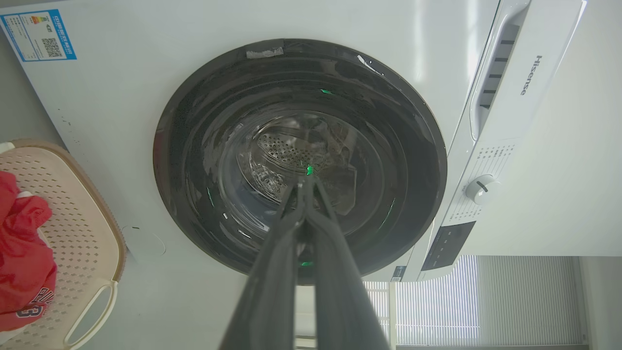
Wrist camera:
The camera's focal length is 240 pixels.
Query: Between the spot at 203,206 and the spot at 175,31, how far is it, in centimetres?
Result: Straight line: 29.6 centimetres.
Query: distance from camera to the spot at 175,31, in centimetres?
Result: Its depth is about 32.9 centimetres.
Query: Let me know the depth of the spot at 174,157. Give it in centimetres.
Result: The camera is 39.6 centimetres from the spot at 174,157.
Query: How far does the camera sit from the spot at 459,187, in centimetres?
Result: It's roughly 45.7 centimetres from the lens.
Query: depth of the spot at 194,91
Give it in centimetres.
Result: The camera is 33.6 centimetres from the spot at 194,91.
